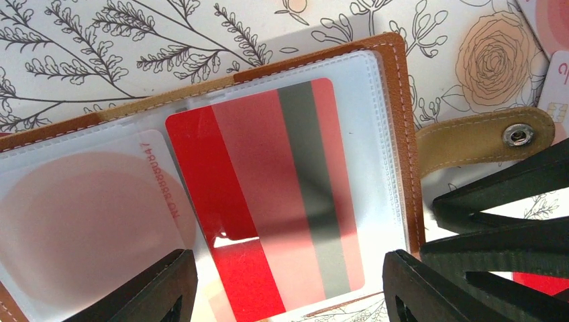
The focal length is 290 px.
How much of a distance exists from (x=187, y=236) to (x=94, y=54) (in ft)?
0.213

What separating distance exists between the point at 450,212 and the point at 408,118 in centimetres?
5.4

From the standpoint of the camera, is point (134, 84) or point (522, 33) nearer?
point (134, 84)

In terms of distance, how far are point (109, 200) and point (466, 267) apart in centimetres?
12.0

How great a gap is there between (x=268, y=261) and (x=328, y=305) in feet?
0.113

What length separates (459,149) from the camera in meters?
0.121

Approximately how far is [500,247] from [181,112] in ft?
0.343

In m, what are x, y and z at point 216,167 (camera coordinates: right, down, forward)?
(-0.022, 0.002, 0.092)

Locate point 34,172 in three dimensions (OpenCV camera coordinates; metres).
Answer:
(-0.074, 0.004, 0.085)

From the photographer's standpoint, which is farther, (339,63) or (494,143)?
(494,143)

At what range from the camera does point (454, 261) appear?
10.1cm

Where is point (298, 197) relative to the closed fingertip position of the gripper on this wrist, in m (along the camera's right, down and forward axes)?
(0.003, -0.022, 0.006)

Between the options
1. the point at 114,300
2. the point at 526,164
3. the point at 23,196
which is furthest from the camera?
the point at 526,164

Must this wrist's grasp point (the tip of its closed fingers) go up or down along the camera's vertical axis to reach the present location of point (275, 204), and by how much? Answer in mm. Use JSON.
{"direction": "up", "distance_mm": 19}

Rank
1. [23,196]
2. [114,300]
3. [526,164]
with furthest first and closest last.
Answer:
[526,164], [23,196], [114,300]

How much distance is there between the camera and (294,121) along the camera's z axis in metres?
0.093

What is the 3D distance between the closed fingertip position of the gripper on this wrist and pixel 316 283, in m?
0.025

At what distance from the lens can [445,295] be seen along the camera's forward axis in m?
0.061

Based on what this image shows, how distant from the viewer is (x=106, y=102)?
9.4 centimetres

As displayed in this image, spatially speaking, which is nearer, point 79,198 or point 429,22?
point 79,198

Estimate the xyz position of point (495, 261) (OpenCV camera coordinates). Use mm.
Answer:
(66, 32, 90)

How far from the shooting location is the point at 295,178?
0.098 metres

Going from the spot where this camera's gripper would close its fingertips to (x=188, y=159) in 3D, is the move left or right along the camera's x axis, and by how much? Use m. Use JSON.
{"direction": "left", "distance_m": 0.032}

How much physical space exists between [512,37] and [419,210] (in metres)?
0.083

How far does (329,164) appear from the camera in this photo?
99mm

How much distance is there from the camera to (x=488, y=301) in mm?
99

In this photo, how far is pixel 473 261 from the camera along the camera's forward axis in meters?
0.096
